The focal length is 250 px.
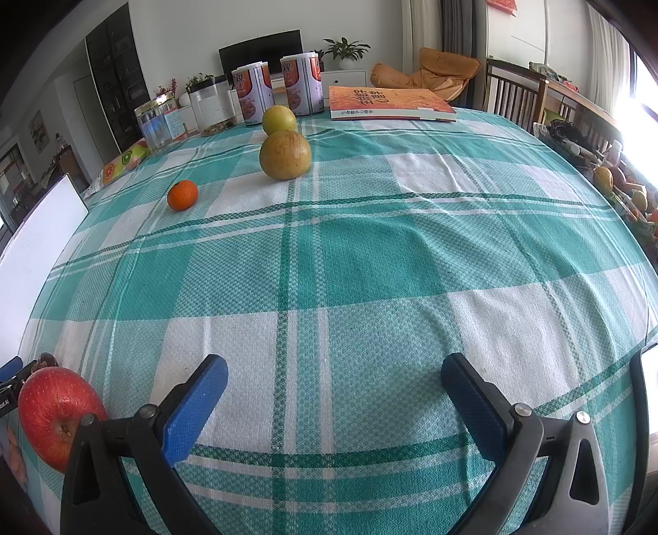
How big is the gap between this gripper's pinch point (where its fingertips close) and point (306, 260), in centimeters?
6.3

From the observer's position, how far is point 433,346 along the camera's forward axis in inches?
4.62

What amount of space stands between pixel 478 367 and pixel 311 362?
0.084 m

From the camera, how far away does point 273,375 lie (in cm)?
11.7

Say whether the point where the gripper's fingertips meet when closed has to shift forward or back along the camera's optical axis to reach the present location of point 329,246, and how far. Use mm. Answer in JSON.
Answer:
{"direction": "forward", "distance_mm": 37}

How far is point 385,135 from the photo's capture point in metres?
0.282

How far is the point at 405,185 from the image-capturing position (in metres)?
0.203

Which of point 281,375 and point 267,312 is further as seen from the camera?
point 267,312

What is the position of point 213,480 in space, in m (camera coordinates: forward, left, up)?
(0.083, 0.057, -0.094)

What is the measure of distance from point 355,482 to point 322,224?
161mm

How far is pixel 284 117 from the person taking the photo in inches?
11.32

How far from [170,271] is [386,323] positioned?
0.533 ft

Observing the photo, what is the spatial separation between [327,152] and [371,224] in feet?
0.462

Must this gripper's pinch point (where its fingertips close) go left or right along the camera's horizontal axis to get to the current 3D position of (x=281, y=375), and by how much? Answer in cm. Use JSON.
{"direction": "left", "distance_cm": 2.6}

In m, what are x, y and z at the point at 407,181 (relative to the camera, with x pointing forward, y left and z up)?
(0.206, -0.067, 0.090)

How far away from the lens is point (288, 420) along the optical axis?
0.102 metres

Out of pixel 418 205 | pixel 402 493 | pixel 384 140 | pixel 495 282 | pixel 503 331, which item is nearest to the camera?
pixel 402 493

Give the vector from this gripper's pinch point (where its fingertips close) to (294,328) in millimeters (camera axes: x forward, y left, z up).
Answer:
(3, 21, 13)

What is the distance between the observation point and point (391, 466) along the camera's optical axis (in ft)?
0.278

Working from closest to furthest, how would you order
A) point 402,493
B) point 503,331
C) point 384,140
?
point 402,493 → point 503,331 → point 384,140

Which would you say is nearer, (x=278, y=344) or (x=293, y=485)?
(x=293, y=485)

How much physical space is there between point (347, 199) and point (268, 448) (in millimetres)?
180

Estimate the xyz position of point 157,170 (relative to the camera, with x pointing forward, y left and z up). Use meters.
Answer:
(0.328, 0.302, 0.194)

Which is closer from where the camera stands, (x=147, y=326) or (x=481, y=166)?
(x=147, y=326)

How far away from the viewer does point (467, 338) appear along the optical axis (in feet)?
0.384

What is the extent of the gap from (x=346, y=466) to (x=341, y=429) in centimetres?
1.8

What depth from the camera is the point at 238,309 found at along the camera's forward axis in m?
0.142
